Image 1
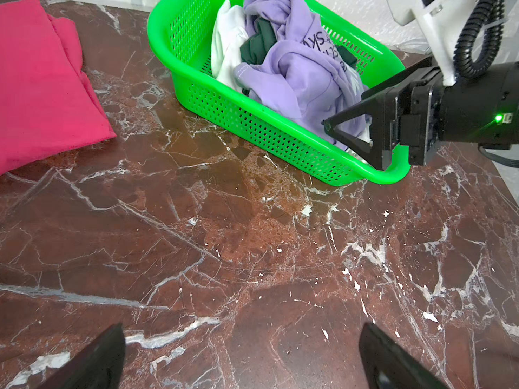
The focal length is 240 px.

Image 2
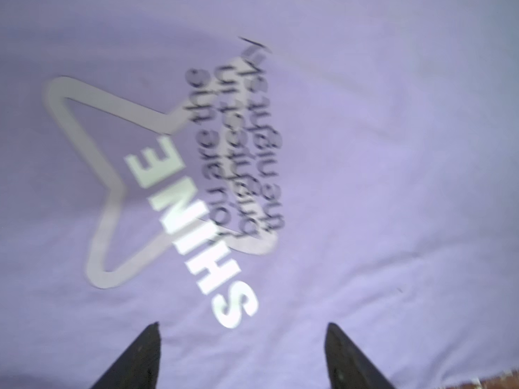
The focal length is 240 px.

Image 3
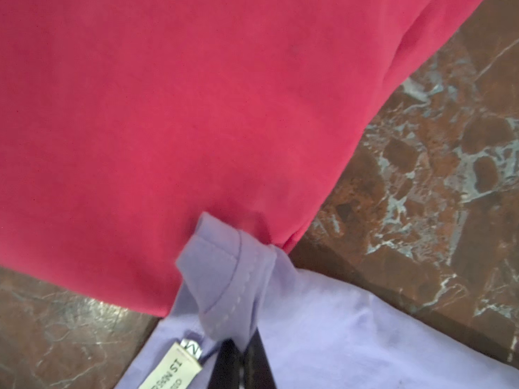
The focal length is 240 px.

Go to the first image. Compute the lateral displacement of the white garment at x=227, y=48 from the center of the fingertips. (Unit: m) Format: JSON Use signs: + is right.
{"right_m": -0.016}
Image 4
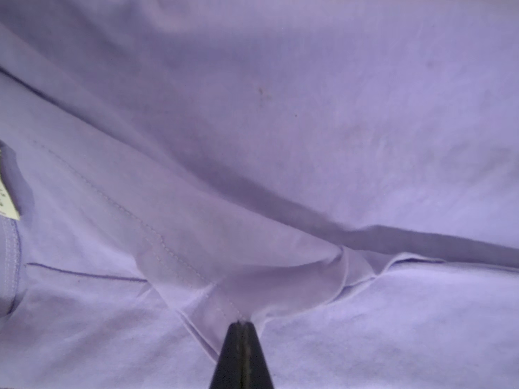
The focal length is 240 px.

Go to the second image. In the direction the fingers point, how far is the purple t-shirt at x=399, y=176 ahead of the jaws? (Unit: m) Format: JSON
{"value_m": 0.132}
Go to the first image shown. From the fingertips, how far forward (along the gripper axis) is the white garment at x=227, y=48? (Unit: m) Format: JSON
{"value_m": 0.325}
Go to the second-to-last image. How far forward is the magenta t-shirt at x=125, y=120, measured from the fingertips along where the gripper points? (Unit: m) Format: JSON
{"value_m": 0.022}
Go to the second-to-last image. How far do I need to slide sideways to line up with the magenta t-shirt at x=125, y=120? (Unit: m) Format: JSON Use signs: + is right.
{"right_m": -0.038}
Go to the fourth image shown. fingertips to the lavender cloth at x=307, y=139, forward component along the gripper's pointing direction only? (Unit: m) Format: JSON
{"value_m": 0.050}
